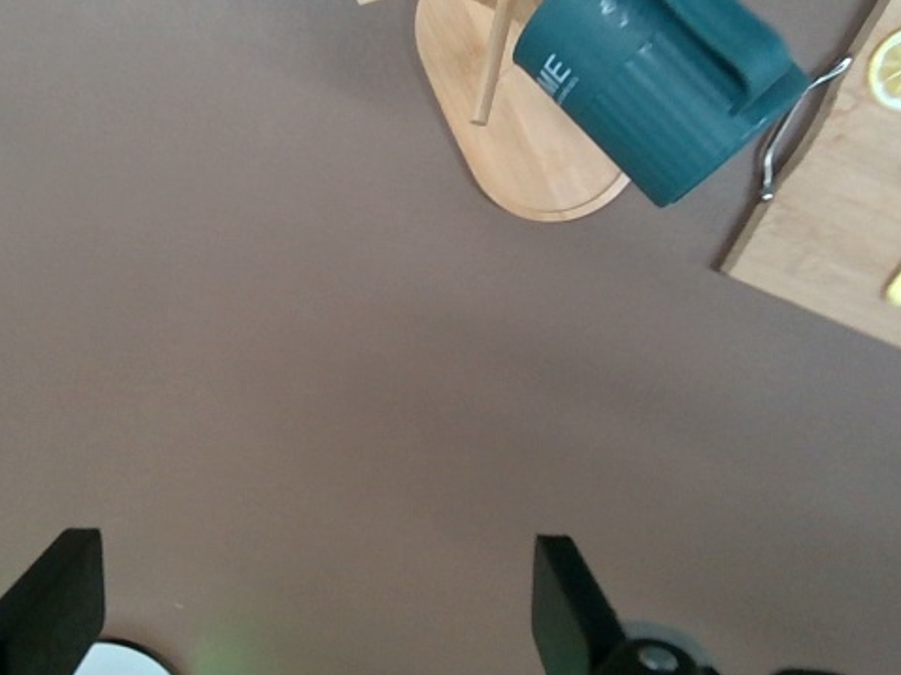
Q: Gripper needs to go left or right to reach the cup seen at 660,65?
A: Right
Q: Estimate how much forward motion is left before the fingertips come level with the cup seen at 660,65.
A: 13.1cm
